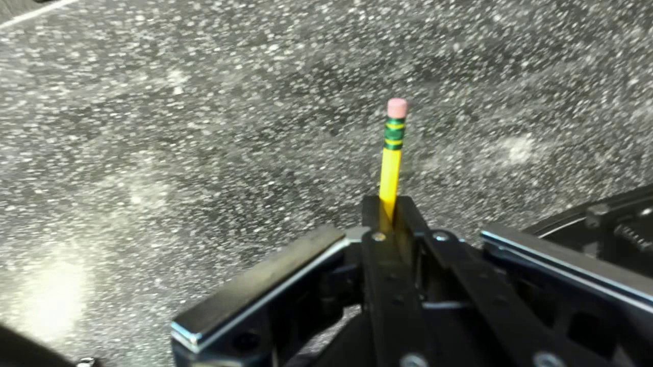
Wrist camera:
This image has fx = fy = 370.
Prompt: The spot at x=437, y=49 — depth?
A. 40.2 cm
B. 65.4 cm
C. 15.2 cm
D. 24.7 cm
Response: D. 24.7 cm

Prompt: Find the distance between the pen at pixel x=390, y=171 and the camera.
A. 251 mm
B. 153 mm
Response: B. 153 mm

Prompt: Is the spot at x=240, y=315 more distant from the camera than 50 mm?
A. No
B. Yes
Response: B. Yes

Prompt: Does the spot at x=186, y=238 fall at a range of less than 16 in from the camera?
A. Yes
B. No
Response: A. Yes

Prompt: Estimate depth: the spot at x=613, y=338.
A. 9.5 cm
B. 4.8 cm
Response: A. 9.5 cm

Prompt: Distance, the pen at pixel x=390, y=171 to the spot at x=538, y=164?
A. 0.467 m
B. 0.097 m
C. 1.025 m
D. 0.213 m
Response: D. 0.213 m

